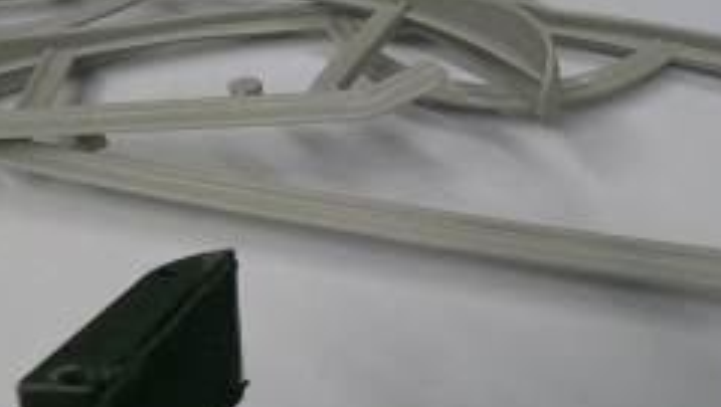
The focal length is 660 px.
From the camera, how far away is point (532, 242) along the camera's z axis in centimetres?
16.9

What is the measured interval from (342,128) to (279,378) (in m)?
0.089

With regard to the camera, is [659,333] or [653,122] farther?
[653,122]

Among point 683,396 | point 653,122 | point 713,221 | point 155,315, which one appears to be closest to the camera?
point 155,315

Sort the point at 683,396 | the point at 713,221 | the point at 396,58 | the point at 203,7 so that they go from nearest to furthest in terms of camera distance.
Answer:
the point at 683,396, the point at 713,221, the point at 396,58, the point at 203,7

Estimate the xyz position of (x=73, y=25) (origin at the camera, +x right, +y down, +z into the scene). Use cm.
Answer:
(-11.4, -7.1, 28.0)

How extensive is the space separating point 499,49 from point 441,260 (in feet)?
0.268

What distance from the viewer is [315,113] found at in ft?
0.643

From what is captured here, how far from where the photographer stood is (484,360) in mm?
162

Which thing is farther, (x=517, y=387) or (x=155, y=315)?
(x=517, y=387)

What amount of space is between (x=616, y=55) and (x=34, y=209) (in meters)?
0.200

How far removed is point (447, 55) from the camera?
234 mm

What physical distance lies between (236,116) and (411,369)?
0.092 meters

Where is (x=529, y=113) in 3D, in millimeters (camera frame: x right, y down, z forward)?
(55, -29, 209)

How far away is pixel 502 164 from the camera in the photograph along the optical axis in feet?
0.656

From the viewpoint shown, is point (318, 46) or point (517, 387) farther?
point (318, 46)

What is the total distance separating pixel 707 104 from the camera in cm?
19.9

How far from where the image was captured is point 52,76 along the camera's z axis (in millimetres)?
247

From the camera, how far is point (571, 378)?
155 millimetres

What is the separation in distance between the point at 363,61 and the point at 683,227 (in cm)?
11.2

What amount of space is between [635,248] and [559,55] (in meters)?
0.088

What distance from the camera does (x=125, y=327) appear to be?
0.075 metres

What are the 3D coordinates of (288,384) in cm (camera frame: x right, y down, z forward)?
(-1.8, 4.7, 17.0)
